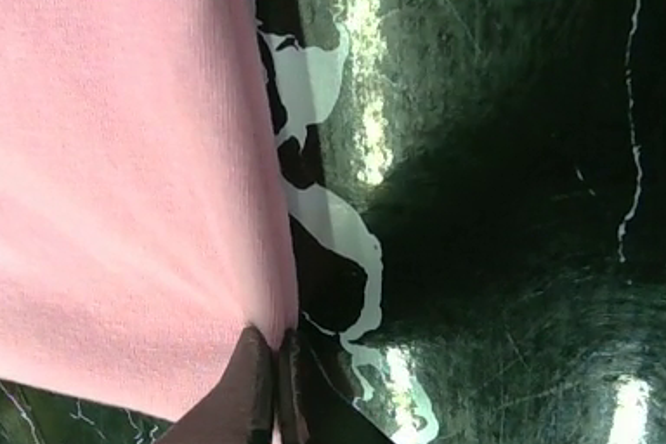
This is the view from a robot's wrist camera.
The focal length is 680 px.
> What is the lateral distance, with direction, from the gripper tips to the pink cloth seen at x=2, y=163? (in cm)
6.3cm left to line up with the pink cloth seen at x=2, y=163.
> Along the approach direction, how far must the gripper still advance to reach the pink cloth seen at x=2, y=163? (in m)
0.037m forward.
